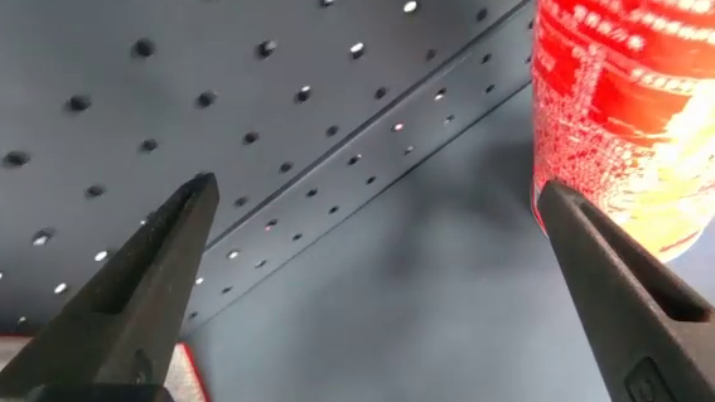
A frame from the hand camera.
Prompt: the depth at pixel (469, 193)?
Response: Approx. 208 millimetres.

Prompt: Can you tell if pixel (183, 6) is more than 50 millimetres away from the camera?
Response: Yes.

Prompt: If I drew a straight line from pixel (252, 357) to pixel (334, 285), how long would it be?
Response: Approx. 60 millimetres.

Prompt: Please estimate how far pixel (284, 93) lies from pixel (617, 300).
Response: Approx. 116 millimetres.

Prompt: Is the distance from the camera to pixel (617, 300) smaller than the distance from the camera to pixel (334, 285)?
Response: Yes.

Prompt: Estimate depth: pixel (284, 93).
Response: Approx. 147 millimetres.

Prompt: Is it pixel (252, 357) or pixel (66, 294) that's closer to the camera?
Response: Pixel (66, 294).

